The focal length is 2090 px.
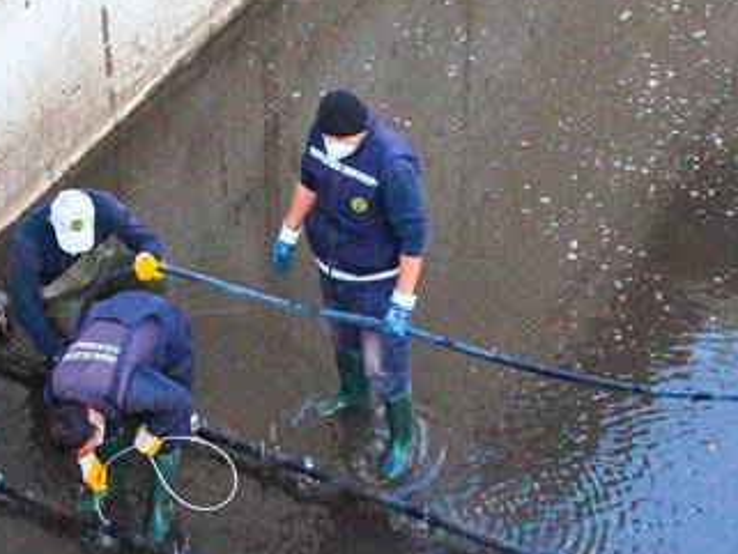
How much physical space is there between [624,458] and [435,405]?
2.40 ft

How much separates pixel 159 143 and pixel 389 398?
2.26m

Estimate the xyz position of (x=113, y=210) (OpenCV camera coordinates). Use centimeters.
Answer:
(-89, -23, 721)

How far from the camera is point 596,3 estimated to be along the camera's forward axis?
10055 mm

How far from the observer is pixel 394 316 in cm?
710

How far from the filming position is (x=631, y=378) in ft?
26.2

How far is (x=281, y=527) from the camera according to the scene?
23.9 feet

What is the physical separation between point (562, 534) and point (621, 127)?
8.40ft

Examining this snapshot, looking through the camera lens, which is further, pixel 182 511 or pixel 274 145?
pixel 274 145

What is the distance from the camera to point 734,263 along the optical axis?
28.2 ft

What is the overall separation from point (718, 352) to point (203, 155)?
2.41 meters

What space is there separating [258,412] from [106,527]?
847mm

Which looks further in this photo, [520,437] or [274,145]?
[274,145]

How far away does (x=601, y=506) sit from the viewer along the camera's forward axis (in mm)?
7407

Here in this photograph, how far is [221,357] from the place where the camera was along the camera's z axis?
26.2ft

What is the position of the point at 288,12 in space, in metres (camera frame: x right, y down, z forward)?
(-0.39, -1.26, 10.00)

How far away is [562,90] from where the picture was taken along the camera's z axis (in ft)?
31.2

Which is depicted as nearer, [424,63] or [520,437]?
[520,437]

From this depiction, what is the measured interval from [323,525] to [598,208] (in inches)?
86.9

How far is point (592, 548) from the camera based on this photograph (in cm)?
724

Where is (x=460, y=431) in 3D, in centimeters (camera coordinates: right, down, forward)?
(34, 57, 773)
